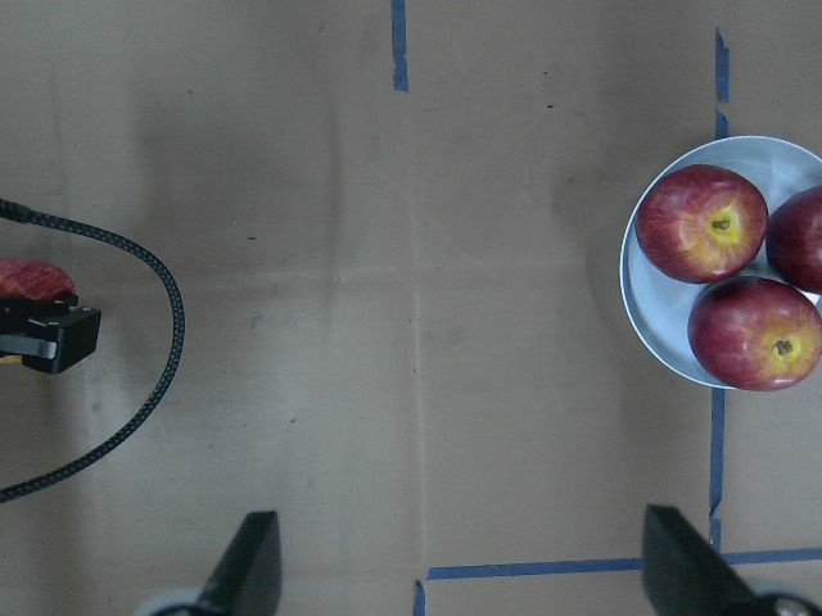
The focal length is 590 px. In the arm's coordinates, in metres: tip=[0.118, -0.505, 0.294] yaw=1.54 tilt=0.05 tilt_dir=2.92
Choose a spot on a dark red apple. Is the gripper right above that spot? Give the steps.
Dark red apple: pixel (794, 227)
Going straight down, the gripper lands at: (428, 368)
Error right in the picture ≈ 0.245 m
Error up in the picture ≈ 0.097 m
Picture right, in the arm's axes = (cos(yaw), sin(yaw)) = (cos(1.54), sin(1.54)) = (0.031, 1.000)
Picture up, in the arm's axes = (-sin(yaw), cos(yaw)) = (-1.000, 0.031)
Move = error right × picture right + error up × picture up = 0.245 × (0.031, 1.000) + 0.097 × (-1.000, 0.031) = (-0.089, 0.248) m
Target = tip + move = (0.118, -0.505) + (-0.089, 0.248) = (0.029, -0.257) m
Distance to move = √((-0.089)² + 0.248²) = 0.263 m
Lined up (within 0.02 m)? 0.263 ≥ 0.02, so no
